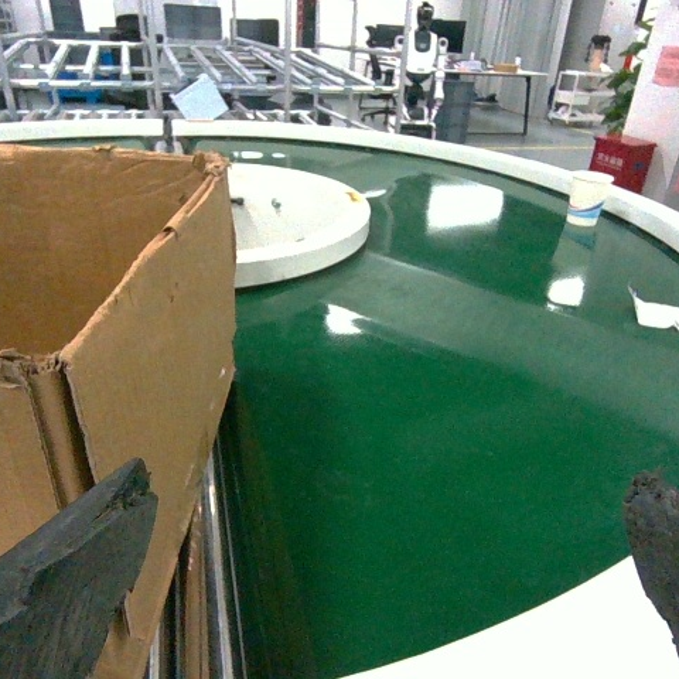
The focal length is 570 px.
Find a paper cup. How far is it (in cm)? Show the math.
Pixel: (589, 195)
Edges: (583, 226), (594, 172)
Size in pixels = sqrt((594 - 583)^2 + (226 - 172)^2) = 55 px
Real size ≈ 10.1 cm
Depth = focal length * real size / size in pixels = 570 * 10.1 / 55 = 104.7 cm
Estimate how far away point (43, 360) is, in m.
0.174
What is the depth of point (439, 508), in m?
0.405
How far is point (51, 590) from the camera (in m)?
0.072
